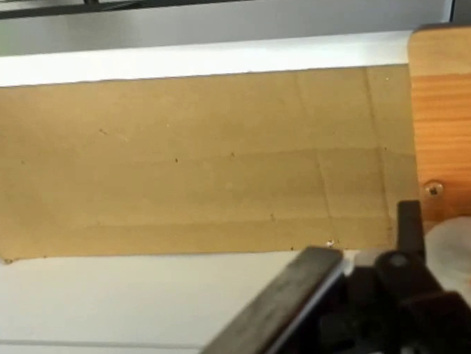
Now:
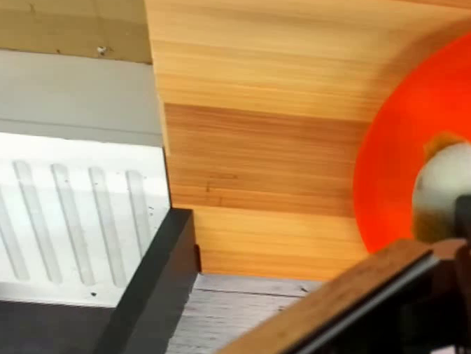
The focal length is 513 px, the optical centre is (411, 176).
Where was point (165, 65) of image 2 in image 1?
hidden
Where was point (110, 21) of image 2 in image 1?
[340, 219]
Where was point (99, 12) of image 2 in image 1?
[331, 212]
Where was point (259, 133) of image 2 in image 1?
out of view
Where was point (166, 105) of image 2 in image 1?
hidden
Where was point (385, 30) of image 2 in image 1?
out of view
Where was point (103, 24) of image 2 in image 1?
[333, 223]
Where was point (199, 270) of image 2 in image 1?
out of view
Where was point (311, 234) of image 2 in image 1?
out of view
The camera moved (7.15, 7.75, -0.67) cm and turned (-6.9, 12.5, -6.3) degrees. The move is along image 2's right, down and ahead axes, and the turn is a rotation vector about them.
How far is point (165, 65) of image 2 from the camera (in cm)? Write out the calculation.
In image 1: hidden, so can't triangulate
Depth ~ 23.9 cm
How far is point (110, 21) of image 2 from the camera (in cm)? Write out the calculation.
In image 1: (340, 219)
Lens distortion: small
Corrected for the turn = (340, 219) rotated by (6.9, -12.5, 6.3) degrees = (220, 143)
Shift in y = 143 - 21 = 122 px
Pixels from centre = 143 - 176 = -33 px
Depth = (focal length * move down - pixels from centre * move ahead) / shift = (513 * 7.75 - (-33) * (-0.67)) / 122 = (3975.75 - 22.11) / 122 = 3953.64 / 122 = 32.4 cm
